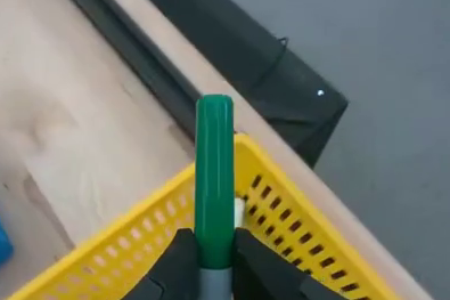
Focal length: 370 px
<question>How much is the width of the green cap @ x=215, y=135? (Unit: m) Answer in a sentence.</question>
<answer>The real-world width of the green cap @ x=215, y=135 is close to 0.010 m.</answer>
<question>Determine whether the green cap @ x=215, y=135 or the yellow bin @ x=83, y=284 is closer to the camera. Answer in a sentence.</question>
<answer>Weighing the green cap @ x=215, y=135 against the yellow bin @ x=83, y=284 for camera distance, the nearer is the green cap.</answer>
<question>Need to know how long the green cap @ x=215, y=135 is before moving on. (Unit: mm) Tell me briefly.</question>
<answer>The estimated length of the green cap @ x=215, y=135 is 47 mm.</answer>
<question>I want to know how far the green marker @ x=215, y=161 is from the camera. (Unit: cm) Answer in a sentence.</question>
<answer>Relative to the camera, the green marker @ x=215, y=161 sits at a depth of 10.0 cm.</answer>
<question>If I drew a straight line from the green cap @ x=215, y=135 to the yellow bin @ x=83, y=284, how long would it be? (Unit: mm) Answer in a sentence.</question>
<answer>In the real scene, the green cap @ x=215, y=135 and the yellow bin @ x=83, y=284 are separated by 115 mm, point to point.</answer>
